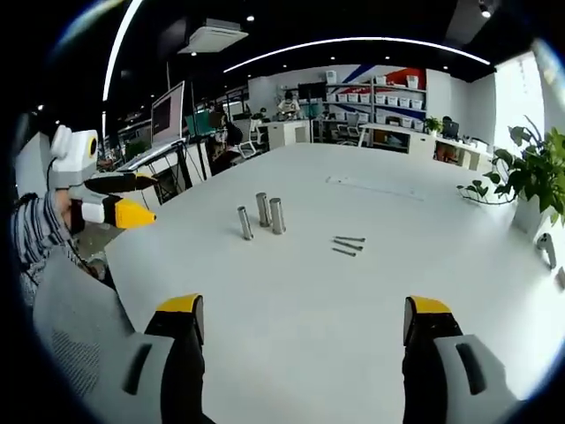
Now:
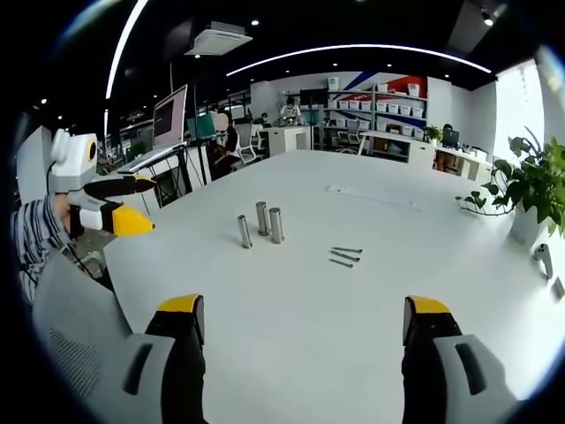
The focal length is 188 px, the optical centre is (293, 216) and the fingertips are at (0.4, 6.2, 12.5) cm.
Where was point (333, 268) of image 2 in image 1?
[336, 258]
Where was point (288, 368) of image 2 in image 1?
[290, 360]
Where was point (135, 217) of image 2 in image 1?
[137, 210]
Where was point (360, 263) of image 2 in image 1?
[363, 252]
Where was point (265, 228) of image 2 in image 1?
[266, 219]
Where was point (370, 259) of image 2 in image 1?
[372, 248]
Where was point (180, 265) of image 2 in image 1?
[181, 260]
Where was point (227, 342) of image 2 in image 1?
[228, 335]
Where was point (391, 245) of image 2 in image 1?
[393, 234]
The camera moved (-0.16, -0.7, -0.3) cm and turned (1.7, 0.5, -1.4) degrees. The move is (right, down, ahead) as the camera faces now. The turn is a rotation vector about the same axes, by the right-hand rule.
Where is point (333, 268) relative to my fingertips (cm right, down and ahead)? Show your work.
In image 1: (336, 258)
Lens distortion: small
With the camera's turn undone = (336, 258) rotated by (-1.7, -0.5, 1.4) degrees = (333, 265)
Parallax in y = 265 - 268 = -3 px, too small to triangulate
Depth ≈ 28.2 cm
Right of the camera ≈ 6.3 cm
Down from the camera ≈ 8.2 cm
Offset = (right, down, depth) - fingertips = (6.3, 8.2, 28.2) - (0.4, 6.2, 12.5) = (5.9, 2.0, 15.7) cm
Between the fingers? no
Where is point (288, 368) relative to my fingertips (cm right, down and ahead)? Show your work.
In image 1: (290, 360)
Lens distortion: too large to triangulate
Depth ≈ 15.0 cm
Right of the camera ≈ -0.6 cm
Down from the camera ≈ 16.2 cm
Offset = (right, down, depth) - fingertips = (-0.6, 16.2, 15.0) - (0.4, 6.2, 12.5) = (-1.0, 10.0, 2.5) cm
Between the fingers? no
